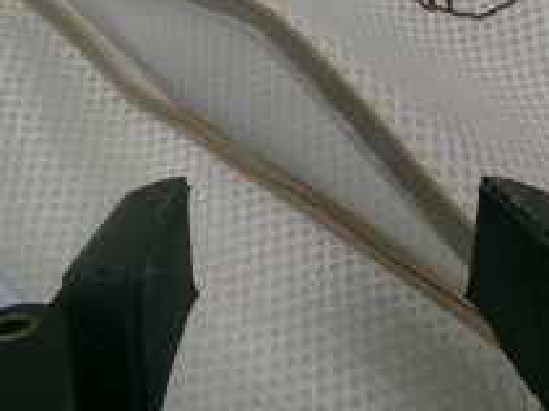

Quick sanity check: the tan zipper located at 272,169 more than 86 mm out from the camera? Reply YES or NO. YES
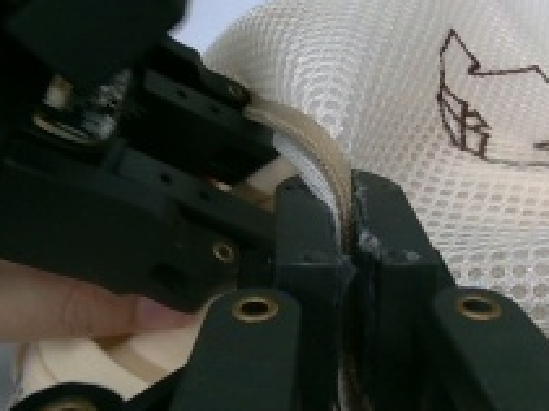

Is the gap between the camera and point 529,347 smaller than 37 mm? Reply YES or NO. NO
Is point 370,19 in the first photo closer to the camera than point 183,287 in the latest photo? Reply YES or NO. NO
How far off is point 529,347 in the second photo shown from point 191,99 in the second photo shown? Around 113 mm
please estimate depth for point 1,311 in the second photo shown Around 138 mm
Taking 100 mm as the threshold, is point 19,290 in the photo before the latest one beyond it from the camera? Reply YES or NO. YES
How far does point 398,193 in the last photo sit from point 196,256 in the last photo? Around 47 mm
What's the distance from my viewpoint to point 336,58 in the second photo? Around 166 mm
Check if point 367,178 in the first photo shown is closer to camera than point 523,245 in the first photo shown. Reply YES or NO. NO
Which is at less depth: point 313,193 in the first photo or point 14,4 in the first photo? Point 313,193 in the first photo
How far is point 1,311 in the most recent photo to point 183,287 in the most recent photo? Around 45 mm
